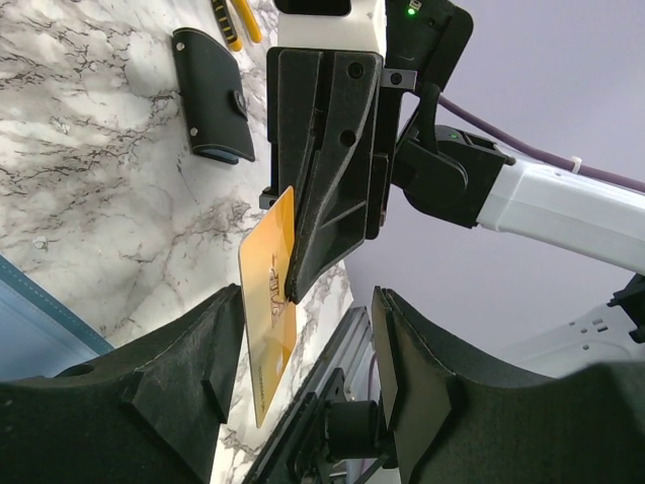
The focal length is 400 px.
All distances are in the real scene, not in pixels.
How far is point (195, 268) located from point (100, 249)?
0.087 meters

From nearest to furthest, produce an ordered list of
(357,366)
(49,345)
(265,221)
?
(265,221) < (49,345) < (357,366)

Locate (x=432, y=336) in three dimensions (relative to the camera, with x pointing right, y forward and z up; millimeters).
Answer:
(26, 94, -23)

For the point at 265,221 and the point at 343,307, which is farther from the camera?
the point at 343,307

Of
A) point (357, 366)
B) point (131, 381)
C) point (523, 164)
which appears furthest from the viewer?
point (357, 366)

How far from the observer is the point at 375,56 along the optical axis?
0.618ft

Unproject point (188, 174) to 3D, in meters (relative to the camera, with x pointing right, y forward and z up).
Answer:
(-0.109, 0.324, 0.055)

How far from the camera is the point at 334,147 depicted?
18.7 cm

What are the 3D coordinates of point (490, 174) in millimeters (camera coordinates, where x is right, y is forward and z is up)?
(117, 275, 47)

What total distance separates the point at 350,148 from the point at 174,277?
169mm

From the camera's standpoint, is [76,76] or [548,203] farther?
[548,203]

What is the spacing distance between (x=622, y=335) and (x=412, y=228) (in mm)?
395

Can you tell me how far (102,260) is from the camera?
22.9 centimetres

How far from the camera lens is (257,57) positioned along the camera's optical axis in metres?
0.514

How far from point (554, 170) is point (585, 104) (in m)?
0.406

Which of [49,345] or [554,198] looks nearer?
[49,345]

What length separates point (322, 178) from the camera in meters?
0.183

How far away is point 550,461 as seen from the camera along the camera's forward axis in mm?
39

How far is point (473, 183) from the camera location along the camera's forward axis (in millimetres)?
279

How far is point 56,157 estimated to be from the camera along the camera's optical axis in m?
0.213

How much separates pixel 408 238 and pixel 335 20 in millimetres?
536

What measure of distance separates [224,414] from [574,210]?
27.6 cm

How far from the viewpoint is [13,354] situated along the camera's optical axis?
0.163 meters
